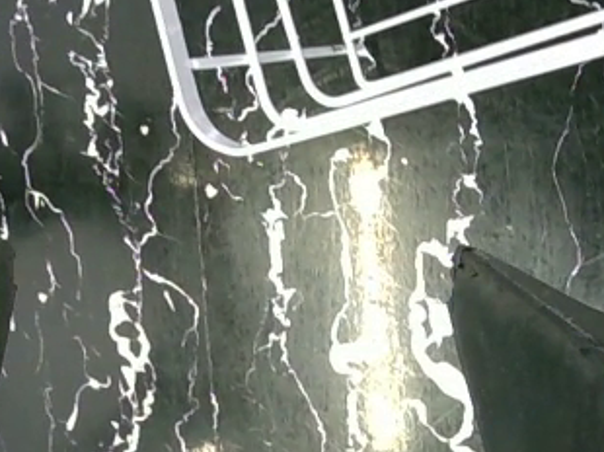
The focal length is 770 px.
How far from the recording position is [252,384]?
0.382 m

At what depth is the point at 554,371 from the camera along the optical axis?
0.106 m

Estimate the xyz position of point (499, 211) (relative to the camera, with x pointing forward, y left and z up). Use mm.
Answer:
(315, -79, 6)

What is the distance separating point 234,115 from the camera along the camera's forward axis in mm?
359

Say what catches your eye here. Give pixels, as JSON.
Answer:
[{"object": "white wire dish rack", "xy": [184, 63]}]

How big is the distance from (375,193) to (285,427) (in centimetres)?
12.6

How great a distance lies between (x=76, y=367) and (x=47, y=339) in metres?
0.025

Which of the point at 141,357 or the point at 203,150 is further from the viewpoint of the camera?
the point at 141,357

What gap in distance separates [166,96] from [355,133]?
101 millimetres

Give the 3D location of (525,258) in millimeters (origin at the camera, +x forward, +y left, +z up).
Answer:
(314, -88, -12)

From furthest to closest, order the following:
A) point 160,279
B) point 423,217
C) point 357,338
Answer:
point 160,279 > point 357,338 > point 423,217

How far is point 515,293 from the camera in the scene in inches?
4.72

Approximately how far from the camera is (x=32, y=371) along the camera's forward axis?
0.450 metres

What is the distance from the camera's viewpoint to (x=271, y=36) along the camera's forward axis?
34.3cm

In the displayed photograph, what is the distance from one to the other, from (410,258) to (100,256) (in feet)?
0.568

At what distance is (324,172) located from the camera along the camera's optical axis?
0.344 meters

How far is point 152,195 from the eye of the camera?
38.8 cm

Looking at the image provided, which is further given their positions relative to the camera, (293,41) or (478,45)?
(293,41)
